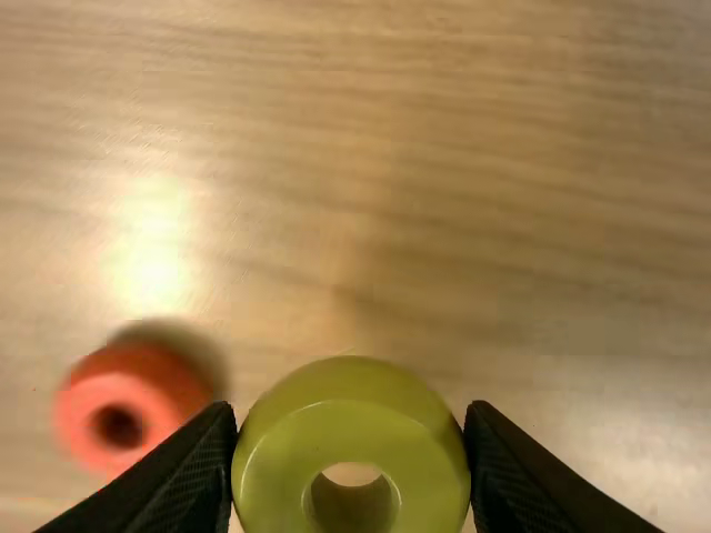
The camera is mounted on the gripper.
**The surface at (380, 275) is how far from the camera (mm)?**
131 millimeters

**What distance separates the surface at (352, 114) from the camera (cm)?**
11.7 centimeters

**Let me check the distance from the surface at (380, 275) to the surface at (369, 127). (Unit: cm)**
4.3 centimeters

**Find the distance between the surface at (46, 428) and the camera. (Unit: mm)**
153 millimeters

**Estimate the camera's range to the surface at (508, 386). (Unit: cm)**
14.1 centimeters

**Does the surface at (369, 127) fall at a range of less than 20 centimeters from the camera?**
Yep

